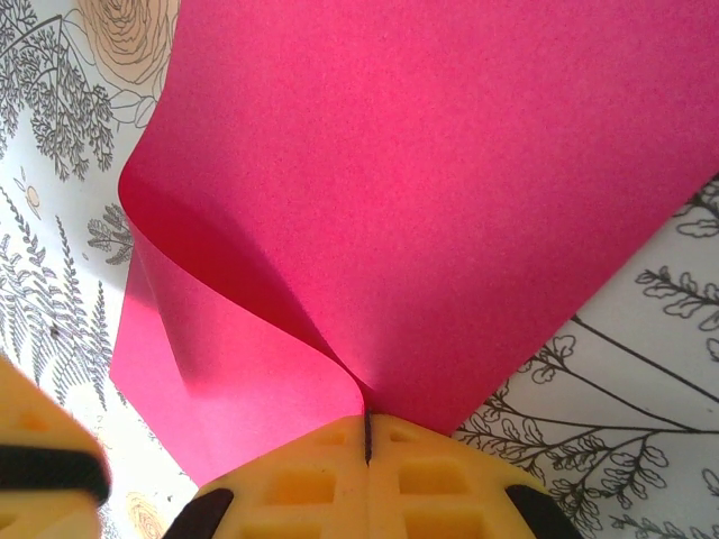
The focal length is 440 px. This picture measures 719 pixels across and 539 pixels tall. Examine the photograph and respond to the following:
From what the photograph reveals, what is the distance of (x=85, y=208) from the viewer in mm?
136

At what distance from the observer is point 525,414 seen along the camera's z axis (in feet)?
0.241

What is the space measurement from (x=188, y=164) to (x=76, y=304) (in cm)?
9.4

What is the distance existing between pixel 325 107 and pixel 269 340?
2.11 inches

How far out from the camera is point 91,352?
0.538 feet

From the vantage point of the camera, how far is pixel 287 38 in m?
0.078

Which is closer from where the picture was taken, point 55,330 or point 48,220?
point 48,220

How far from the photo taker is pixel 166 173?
10.7cm

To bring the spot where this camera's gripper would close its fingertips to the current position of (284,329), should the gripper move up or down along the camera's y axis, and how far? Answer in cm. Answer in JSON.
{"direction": "up", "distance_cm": 2.2}

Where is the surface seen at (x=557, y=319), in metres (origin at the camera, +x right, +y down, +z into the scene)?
(0.029, 0.008, 0.066)

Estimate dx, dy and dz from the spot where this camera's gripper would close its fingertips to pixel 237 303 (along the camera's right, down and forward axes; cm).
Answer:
(-3.1, -2.7, 1.1)

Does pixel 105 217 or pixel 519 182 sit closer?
pixel 519 182

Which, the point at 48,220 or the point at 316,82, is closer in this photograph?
the point at 316,82

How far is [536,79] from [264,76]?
0.050 meters

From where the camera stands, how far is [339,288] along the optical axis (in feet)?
0.284

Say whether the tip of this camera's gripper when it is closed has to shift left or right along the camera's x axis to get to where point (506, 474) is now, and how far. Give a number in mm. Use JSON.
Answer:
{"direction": "right", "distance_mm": 20}

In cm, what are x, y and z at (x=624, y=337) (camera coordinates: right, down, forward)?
(3.7, 1.0, 6.2)

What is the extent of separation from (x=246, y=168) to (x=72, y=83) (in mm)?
70

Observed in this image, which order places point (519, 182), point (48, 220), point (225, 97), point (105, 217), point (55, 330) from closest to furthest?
point (519, 182) → point (225, 97) → point (105, 217) → point (48, 220) → point (55, 330)

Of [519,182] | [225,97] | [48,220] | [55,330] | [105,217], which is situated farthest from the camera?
[55,330]

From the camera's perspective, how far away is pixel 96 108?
117 mm

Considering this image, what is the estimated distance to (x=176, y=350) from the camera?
0.123 m

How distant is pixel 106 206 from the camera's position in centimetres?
12.8

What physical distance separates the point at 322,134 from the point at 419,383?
49 millimetres

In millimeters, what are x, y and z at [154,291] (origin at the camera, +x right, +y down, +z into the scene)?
(-58, 6, 122)

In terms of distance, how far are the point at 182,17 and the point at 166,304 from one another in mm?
71

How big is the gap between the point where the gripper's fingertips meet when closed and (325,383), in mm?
14
